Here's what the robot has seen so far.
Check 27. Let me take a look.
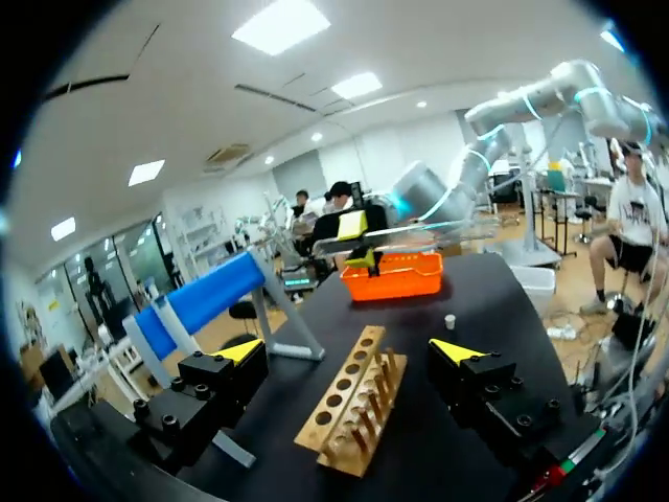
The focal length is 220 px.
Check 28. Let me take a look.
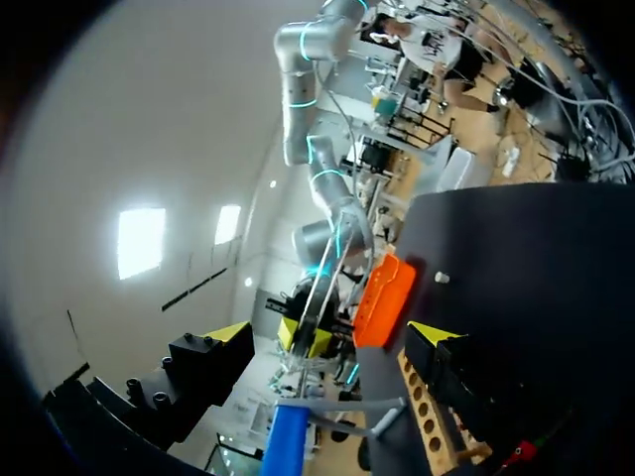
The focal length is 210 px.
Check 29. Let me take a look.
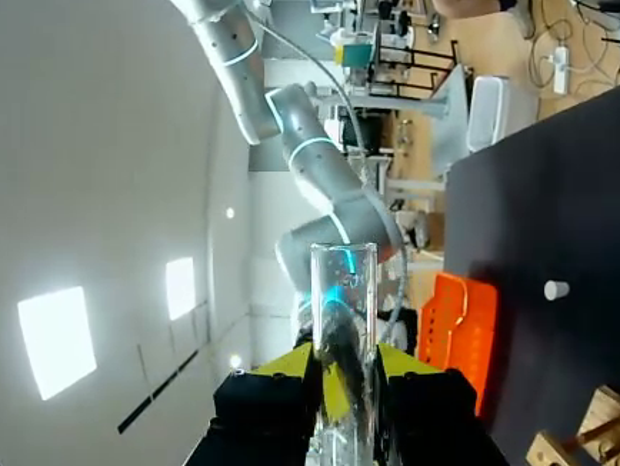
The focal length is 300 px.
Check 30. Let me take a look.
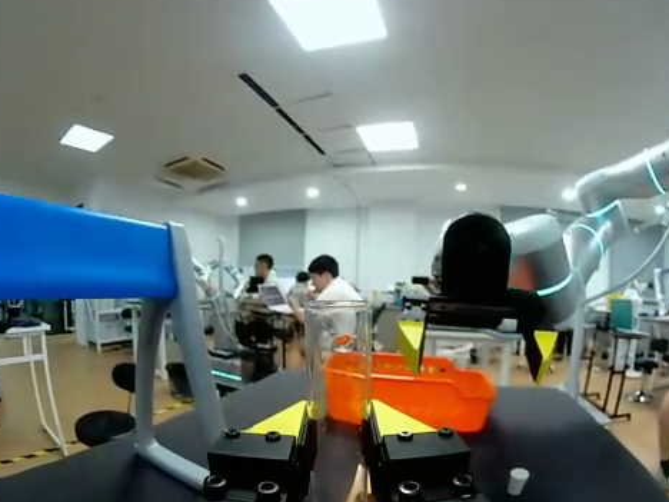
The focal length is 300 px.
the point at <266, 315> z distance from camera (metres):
2.371
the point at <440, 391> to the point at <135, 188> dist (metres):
5.227
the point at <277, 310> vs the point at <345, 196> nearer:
point at <277, 310>
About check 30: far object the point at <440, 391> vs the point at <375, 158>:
point at <375, 158>
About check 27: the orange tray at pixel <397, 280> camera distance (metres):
0.593
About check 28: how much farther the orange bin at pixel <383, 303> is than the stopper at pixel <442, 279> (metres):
0.170
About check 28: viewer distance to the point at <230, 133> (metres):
2.264
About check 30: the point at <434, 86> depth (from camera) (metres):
2.185
